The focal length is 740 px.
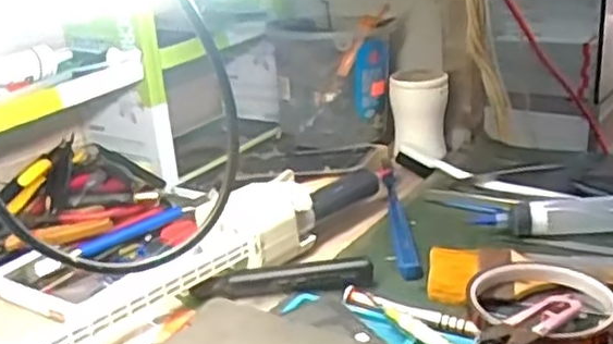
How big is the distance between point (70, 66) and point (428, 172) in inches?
12.56

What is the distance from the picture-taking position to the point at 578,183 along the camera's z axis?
24.03 inches

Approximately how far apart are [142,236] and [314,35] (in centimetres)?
24.0

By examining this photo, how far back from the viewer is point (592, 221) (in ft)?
1.765

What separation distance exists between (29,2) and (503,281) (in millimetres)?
384

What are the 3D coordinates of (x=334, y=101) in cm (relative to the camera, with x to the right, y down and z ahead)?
(2.7, -6.6, 69.6)

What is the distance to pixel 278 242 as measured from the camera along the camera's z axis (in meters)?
0.512

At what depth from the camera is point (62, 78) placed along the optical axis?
59.8cm

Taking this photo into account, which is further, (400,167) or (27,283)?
(400,167)

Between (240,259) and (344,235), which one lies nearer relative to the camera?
(240,259)

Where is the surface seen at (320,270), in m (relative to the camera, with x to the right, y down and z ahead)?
(0.009, 0.065, 0.491)

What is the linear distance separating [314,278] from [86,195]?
0.208m

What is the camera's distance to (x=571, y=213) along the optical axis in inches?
21.28

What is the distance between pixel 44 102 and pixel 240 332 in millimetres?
295

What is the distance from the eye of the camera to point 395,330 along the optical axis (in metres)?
0.436

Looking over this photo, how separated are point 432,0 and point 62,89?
0.363 metres

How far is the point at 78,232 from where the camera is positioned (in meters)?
0.558

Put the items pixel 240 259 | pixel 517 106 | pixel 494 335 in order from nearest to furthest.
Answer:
pixel 494 335
pixel 240 259
pixel 517 106

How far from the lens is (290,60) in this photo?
2.294 feet

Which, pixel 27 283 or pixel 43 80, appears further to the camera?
pixel 43 80

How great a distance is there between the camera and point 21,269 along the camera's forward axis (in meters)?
0.530

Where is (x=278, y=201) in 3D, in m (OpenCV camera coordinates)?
(-0.020, 0.021, 0.527)

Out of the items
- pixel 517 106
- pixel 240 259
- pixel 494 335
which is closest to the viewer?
pixel 494 335
